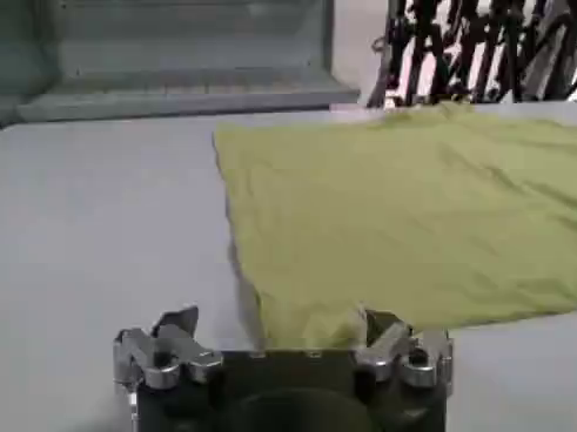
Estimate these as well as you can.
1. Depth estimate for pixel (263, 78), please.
I'd say 121 centimeters.
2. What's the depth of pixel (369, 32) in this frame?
Close to 140 centimeters.
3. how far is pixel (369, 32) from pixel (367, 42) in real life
Just about 3 centimeters.
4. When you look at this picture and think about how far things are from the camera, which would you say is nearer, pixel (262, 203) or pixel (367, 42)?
Pixel (262, 203), by the look of it.
